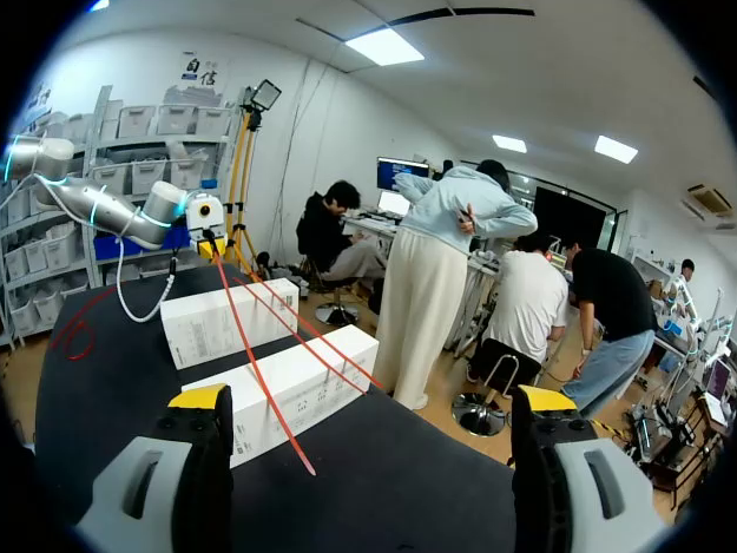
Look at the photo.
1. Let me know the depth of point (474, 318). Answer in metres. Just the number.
2.1
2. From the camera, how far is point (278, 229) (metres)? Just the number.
2.7
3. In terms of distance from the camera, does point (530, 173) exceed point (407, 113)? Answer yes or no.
Yes.
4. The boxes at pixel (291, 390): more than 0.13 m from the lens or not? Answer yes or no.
Yes.
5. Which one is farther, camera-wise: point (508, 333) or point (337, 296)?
point (337, 296)
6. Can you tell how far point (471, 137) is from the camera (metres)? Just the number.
4.0
